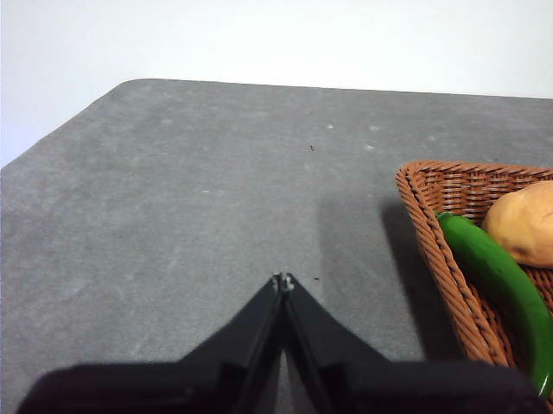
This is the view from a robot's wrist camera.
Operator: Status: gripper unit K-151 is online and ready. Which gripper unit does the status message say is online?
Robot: The status message says unit K-151 is online.
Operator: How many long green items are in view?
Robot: Just one
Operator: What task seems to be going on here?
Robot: The gripper seems to be moving food-like items into or out of a container.
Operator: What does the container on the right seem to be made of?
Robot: It seems to be made of woven wicker or a similar material.
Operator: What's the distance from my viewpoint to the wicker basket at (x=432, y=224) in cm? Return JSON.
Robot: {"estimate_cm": 26.6}
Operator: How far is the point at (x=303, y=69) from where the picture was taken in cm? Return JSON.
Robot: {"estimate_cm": 71.6}
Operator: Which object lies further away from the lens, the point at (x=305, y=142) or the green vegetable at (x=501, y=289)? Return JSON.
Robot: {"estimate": "point at (x=305, y=142)"}
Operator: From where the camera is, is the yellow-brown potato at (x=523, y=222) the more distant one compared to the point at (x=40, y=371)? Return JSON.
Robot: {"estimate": true}
